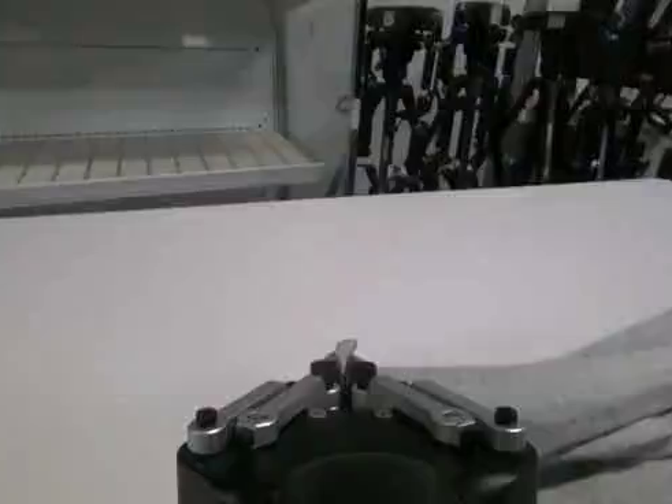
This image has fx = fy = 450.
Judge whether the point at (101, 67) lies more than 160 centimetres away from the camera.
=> No.
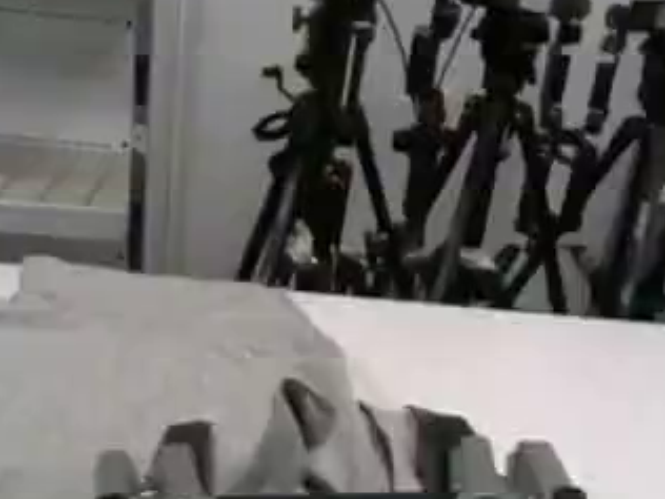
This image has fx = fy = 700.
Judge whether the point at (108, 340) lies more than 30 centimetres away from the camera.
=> Yes.
